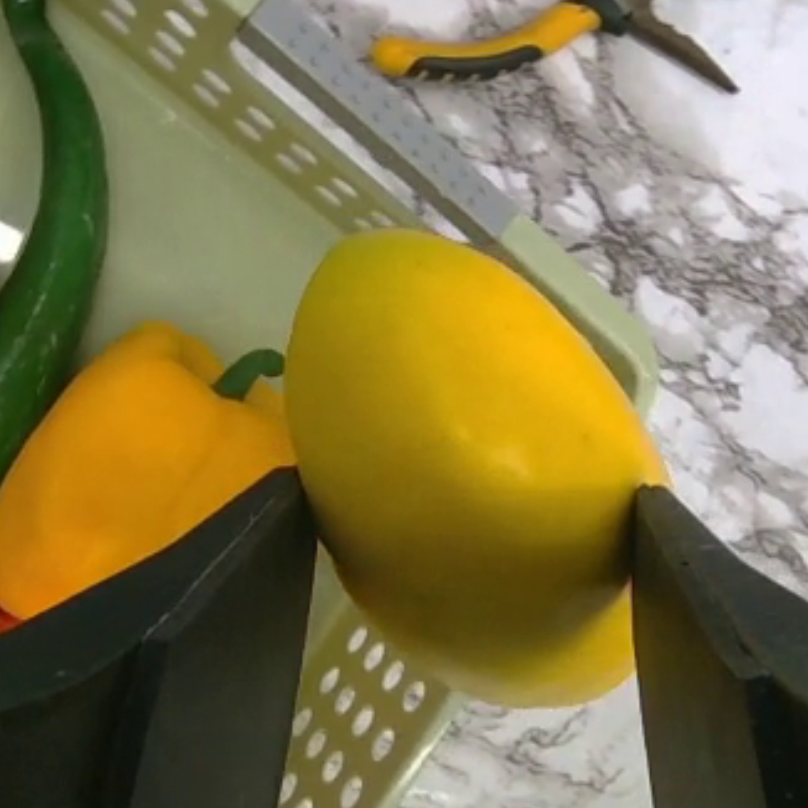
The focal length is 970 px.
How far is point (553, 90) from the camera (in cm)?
34.8
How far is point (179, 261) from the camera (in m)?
0.294
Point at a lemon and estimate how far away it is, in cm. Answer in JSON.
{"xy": [454, 402], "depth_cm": 12.1}
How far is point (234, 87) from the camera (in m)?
0.257
